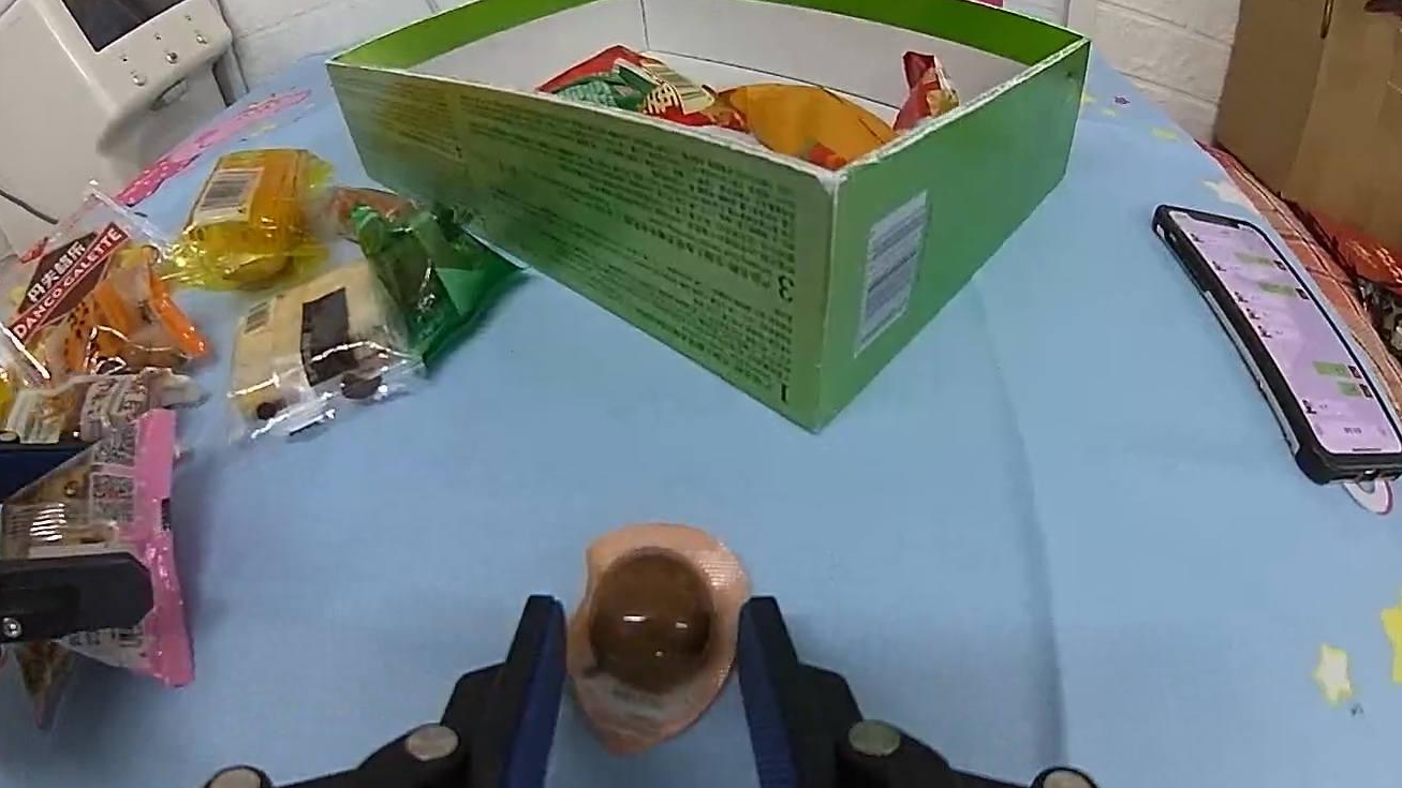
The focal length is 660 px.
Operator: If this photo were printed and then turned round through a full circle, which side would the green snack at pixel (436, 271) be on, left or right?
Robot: Left.
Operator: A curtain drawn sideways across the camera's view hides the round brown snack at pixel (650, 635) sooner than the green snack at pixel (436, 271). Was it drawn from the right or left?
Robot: Right.
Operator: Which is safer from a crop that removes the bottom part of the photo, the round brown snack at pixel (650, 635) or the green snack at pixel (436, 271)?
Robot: The green snack.
